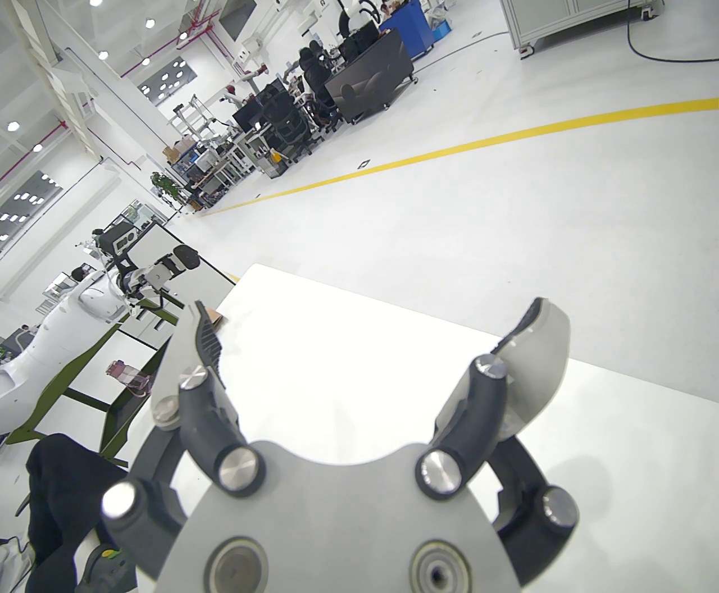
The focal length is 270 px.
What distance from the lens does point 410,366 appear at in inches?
13.11

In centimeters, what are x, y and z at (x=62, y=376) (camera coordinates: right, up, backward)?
(-101.2, -32.7, -86.7)

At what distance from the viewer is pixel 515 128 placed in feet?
5.243

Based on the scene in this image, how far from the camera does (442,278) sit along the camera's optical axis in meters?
1.207

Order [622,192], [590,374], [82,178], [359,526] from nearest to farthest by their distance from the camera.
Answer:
[359,526], [590,374], [622,192], [82,178]

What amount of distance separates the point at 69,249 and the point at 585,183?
8.381m

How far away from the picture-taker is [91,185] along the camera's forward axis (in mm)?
5798

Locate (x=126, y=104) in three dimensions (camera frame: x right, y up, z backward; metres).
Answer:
(-4.243, 3.422, -4.722)

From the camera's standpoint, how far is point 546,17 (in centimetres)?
168.4

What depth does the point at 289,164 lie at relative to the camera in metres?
4.153

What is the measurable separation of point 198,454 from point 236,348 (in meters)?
0.609

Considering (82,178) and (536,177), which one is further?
(82,178)

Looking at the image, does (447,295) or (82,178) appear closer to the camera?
(447,295)

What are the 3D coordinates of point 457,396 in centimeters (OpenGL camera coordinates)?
(3.1, -3.2, -7.4)

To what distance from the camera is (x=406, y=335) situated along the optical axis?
362 mm

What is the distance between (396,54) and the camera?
9.134 feet

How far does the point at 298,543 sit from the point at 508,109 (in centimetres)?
244.1

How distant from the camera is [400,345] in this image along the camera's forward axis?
0.359 metres

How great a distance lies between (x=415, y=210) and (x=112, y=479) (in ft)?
5.804

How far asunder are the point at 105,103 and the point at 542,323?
724.7 cm

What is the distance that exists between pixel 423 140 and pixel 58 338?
8.289 feet

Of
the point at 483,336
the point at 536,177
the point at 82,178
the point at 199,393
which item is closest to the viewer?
the point at 199,393

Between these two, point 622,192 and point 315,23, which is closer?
point 622,192
